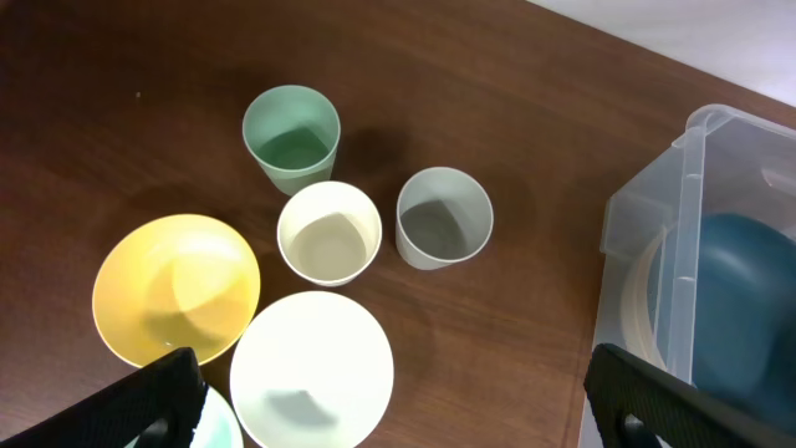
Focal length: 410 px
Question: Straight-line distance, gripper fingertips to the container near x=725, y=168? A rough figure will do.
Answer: approximately 397 mm

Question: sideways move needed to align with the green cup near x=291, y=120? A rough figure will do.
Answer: 97 mm left

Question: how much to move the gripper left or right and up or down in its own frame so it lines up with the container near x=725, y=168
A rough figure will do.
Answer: 289 mm right, 39 mm down

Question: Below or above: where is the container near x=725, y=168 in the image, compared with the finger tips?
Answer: above

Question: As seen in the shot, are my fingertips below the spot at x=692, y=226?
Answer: yes

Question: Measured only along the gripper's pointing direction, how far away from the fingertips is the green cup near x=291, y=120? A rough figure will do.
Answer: approximately 298 mm

